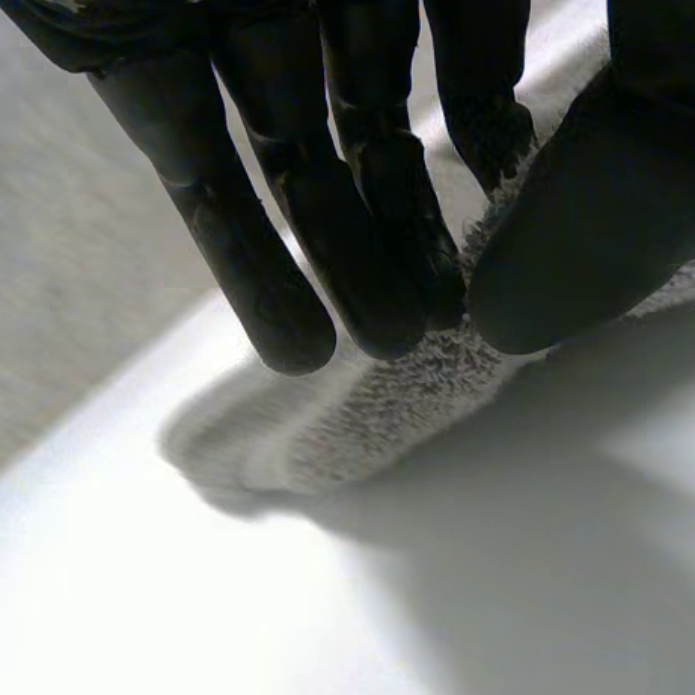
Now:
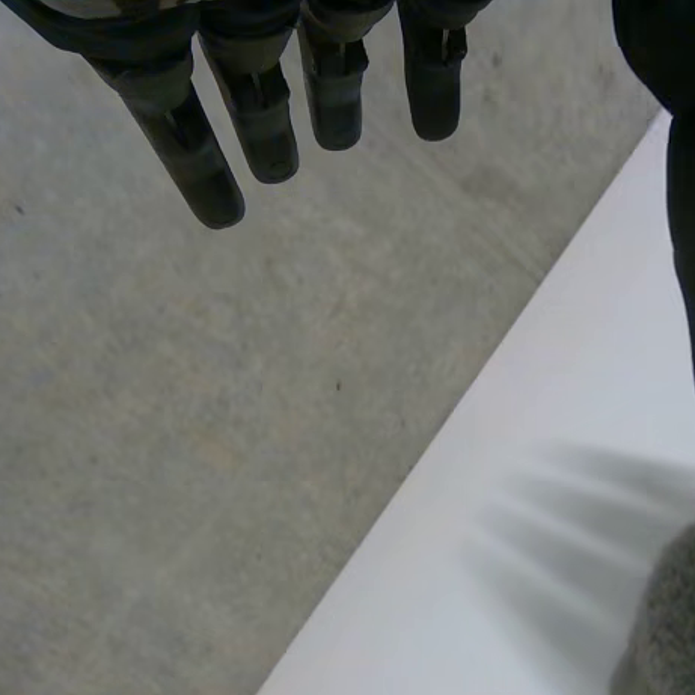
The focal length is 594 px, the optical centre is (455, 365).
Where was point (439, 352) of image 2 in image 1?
[161, 282]
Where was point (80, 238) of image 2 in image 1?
out of view
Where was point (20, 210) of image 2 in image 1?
out of view
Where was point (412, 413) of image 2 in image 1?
[124, 330]
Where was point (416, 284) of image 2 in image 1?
[150, 220]
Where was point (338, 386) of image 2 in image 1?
[54, 292]
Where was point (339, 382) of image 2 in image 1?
[56, 289]
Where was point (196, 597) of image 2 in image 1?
out of view
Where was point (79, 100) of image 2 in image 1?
out of view
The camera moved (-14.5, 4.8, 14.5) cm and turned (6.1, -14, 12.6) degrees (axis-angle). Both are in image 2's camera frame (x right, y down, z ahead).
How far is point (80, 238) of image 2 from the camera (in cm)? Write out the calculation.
In image 1: out of view, so can't triangulate
Depth ≈ 45.9 cm
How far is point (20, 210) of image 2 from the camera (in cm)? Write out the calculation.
In image 1: out of view, so can't triangulate
Depth ≈ 44.5 cm
